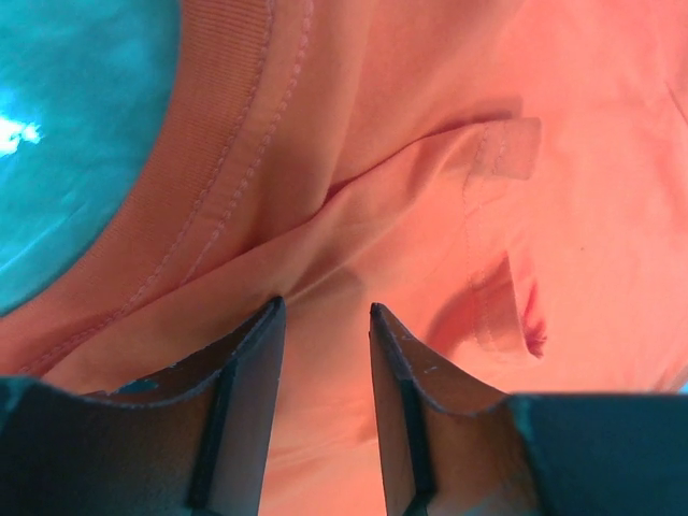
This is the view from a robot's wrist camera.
- Let me know the depth of the surface at (457,90). Tell me briefly.
- Around 14.7 centimetres.
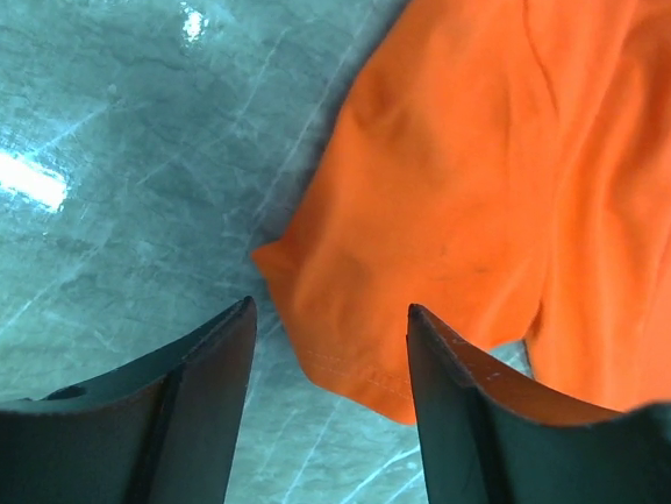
- Let me know the depth of the surface at (262,426). Tell me briefly.
- Around 21.4 centimetres.
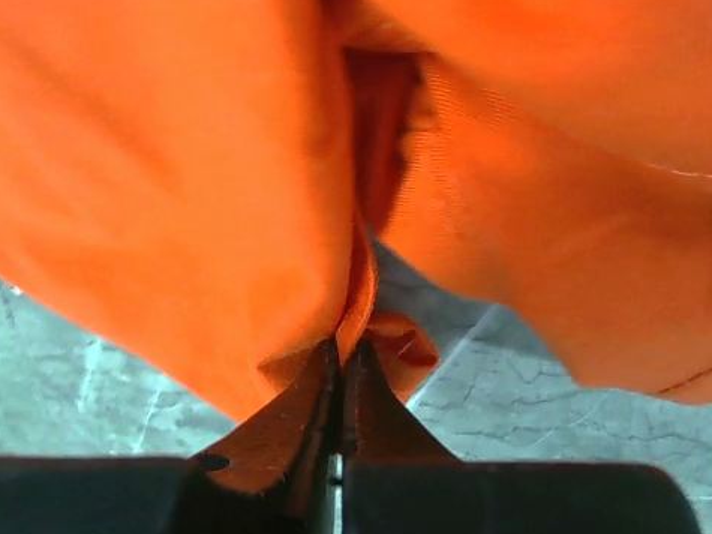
- Let me know the depth of the surface at (219,57). Tell me briefly.
- Around 10.4 centimetres.
